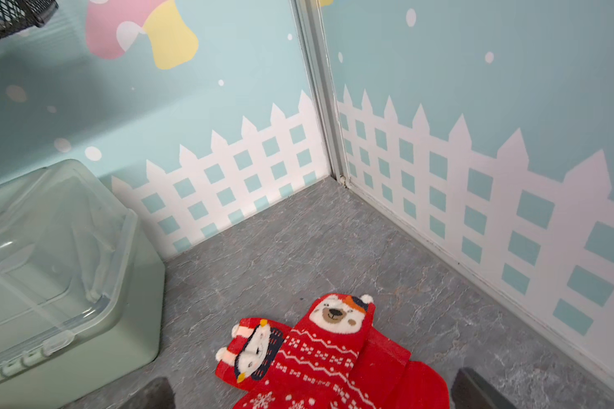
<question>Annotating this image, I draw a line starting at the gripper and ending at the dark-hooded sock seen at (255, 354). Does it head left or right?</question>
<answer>left</answer>
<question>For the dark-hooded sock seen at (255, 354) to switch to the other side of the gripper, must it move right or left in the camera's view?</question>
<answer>right</answer>
